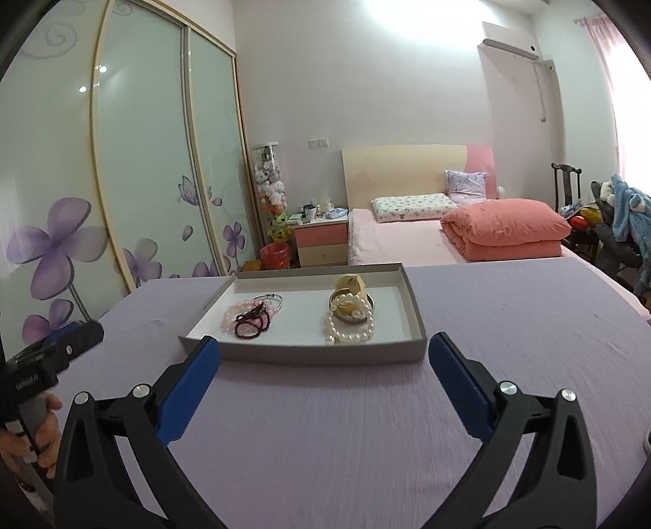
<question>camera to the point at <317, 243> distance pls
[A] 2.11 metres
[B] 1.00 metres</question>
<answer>[A]</answer>
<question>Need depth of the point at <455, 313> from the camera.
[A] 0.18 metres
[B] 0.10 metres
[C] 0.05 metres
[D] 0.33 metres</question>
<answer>[D]</answer>
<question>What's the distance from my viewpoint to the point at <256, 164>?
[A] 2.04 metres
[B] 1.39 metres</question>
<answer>[A]</answer>
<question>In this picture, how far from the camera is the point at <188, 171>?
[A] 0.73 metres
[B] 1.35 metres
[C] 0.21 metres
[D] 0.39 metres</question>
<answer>[B]</answer>
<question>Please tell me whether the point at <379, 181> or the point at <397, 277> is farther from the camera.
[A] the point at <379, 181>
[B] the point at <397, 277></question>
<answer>[A]</answer>
